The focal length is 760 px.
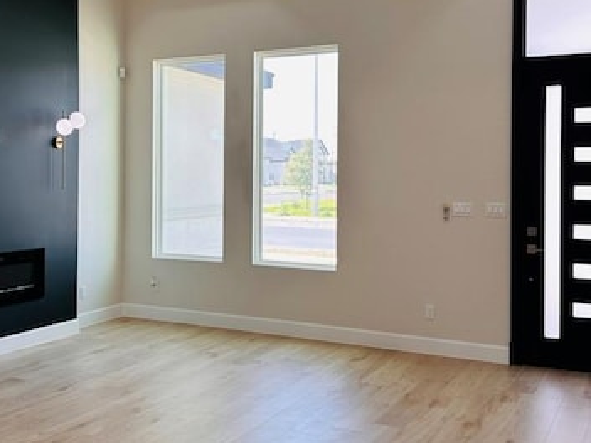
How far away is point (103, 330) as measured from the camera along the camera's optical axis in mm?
6771

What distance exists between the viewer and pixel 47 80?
6206 mm

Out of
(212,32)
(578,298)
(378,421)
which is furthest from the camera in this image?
(212,32)

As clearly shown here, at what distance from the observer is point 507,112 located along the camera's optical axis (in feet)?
19.2

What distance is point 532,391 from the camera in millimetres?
5239

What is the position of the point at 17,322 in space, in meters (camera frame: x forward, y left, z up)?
(6.02, 2.25, -0.82)

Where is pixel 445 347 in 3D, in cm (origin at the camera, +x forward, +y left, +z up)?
(615, -116, -98)

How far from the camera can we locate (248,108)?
6.86 metres

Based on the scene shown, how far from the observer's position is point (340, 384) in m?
5.27

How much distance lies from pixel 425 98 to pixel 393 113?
29 centimetres

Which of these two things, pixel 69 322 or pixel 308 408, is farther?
pixel 69 322

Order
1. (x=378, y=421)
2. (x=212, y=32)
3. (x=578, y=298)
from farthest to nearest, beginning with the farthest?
(x=212, y=32) → (x=578, y=298) → (x=378, y=421)

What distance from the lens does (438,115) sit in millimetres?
6082

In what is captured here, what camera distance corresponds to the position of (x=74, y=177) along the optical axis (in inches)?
260

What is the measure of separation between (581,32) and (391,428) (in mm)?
3224

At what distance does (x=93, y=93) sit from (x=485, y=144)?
3528 mm

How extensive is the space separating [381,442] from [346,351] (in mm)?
2079

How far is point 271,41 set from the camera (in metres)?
6.70

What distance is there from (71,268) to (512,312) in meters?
3.67

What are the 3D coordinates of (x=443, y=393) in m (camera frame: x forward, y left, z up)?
(5.15, -0.96, -1.12)

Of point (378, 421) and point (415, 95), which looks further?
point (415, 95)

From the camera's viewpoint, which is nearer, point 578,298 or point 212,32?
point 578,298

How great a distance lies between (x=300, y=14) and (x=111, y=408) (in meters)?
3.71
